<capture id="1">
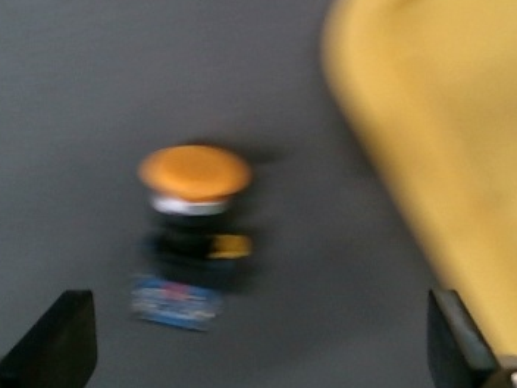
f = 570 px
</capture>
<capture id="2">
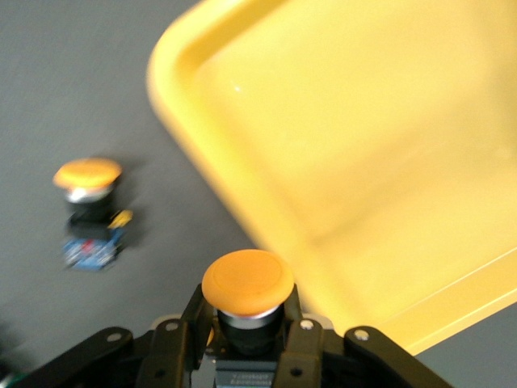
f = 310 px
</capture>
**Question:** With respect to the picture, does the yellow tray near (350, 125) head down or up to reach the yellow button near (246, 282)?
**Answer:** down

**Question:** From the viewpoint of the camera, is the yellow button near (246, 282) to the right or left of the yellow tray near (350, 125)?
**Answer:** left

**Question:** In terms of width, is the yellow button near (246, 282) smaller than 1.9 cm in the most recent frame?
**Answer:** no

